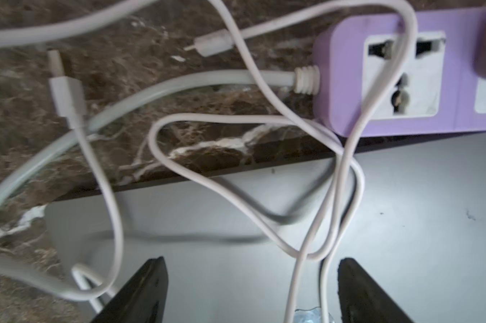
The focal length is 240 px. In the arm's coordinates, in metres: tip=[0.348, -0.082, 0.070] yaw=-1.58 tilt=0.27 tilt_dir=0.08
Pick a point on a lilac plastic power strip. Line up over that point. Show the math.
Lilac plastic power strip: at (341, 44)
Spot straight below the gripper: (252, 220)
Gap right in the image ≈ 0.038 m
Gap up in the image ≈ 0.082 m
Image right, in the arm's axes = (cos(yaw), sin(yaw)) = (cos(-1.58), sin(-1.58)) = (-0.009, -1.000)
Image up, in the arm's axes = (-sin(yaw), cos(yaw)) = (1.000, -0.009)
Move = gap right * image right + gap up * image up = 0.038 * (-0.009, -1.000) + 0.082 * (1.000, -0.009) = (0.082, -0.039) m
Target = tip + move = (0.348, -0.082) + (0.082, -0.039) = (0.430, -0.121) m
Distance to move = sqrt(0.082^2 + (-0.039)^2) = 0.091 m
Already lined up (within 0.02 m)? 0.091 >= 0.02, so no
